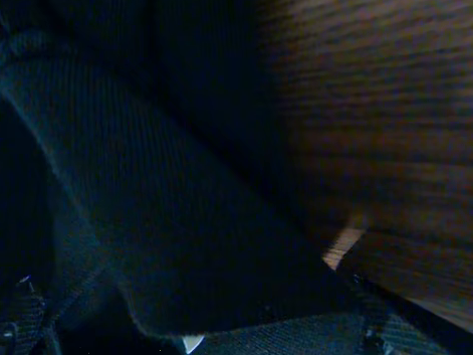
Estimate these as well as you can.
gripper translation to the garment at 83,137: Left 24 millimetres, up 48 millimetres, back 2 millimetres.
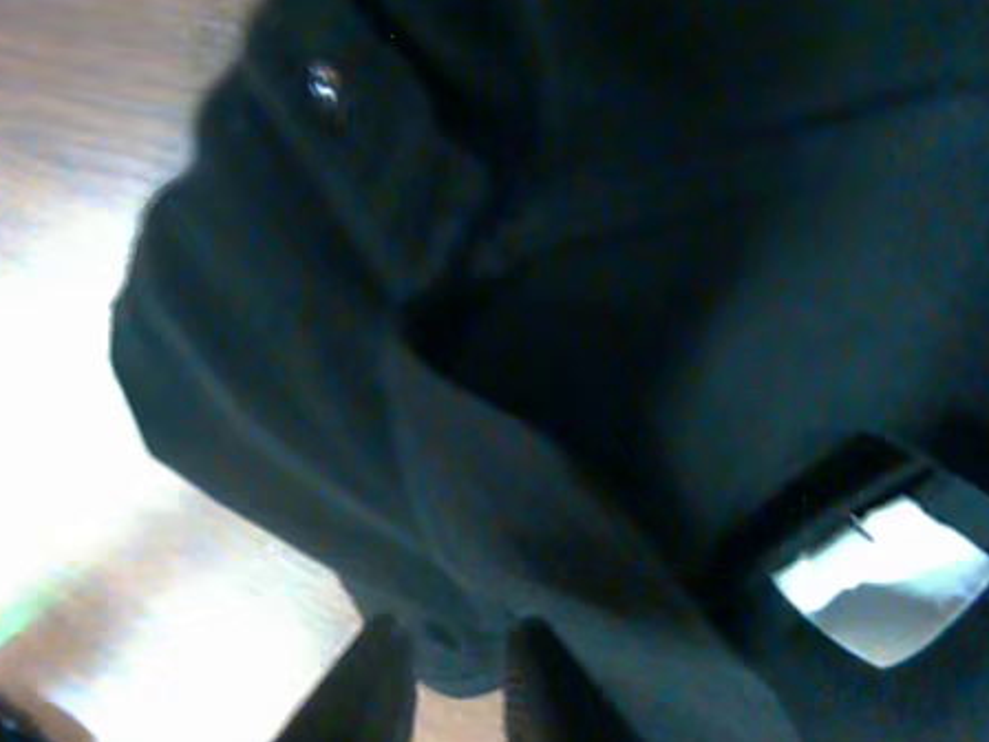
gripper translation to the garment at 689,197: Right 38 millimetres, up 51 millimetres, forward 48 millimetres.
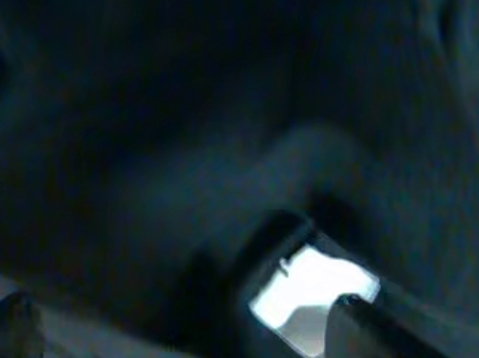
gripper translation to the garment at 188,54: Right 1 millimetre, up 41 millimetres, forward 48 millimetres.
